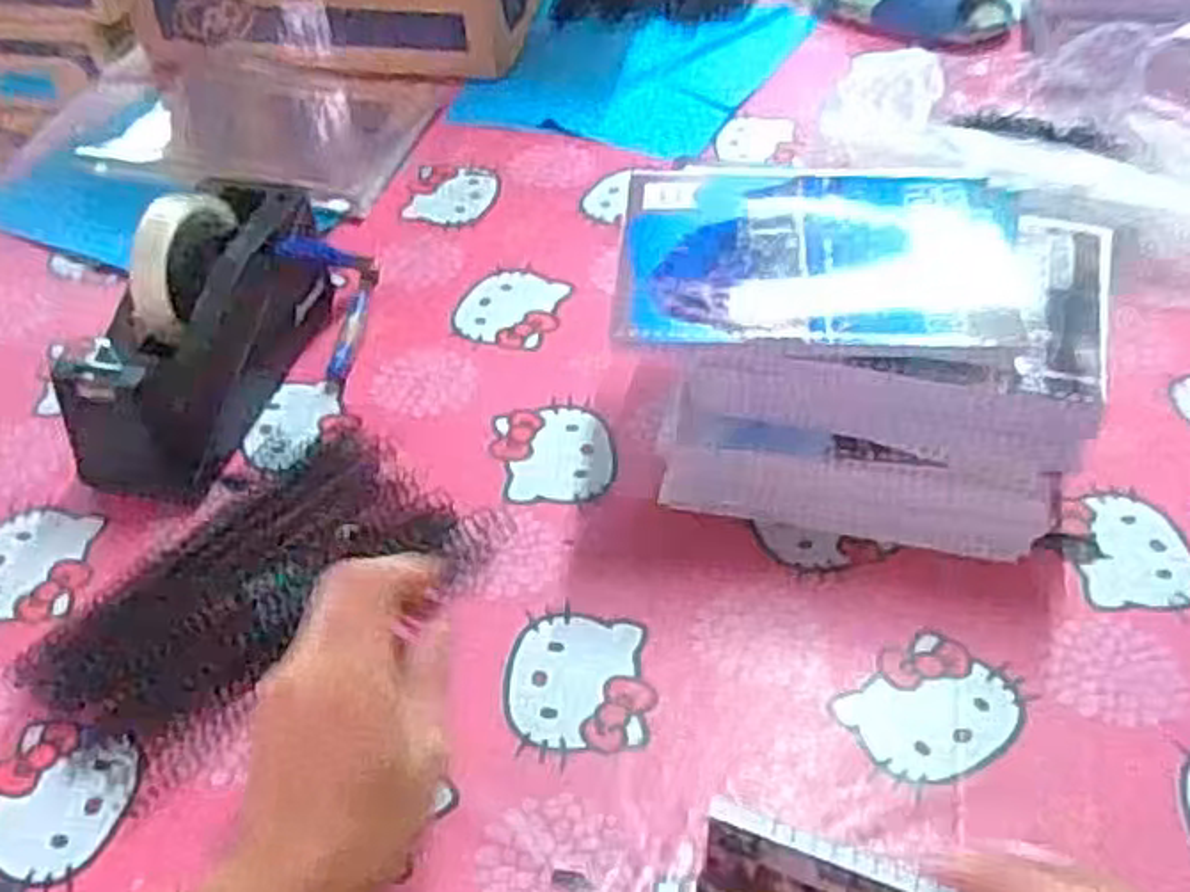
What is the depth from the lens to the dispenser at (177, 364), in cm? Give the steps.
Edges: (291, 187), (102, 492)
Real size parallel to the image plane ≈ 21.6 cm
Apparent size = sqrt((291 - 102)^2 + (492 - 187)^2) = 359 px
Focal length ≈ 1130 px
Distance from the camera = focal length * real size / apparent size = 1130 * 21.6 / 359 = 68.0 cm
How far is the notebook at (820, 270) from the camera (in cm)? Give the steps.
Edges: (620, 254), (1020, 262)
Real size parallel to the image plane ≈ 20.8 cm
Apparent size = sqrt((1020 - 620)^2 + (262 - 254)^2) = 400 px
Distance from the camera = focal length * real size / apparent size = 1130 * 20.8 / 400 = 58.8 cm
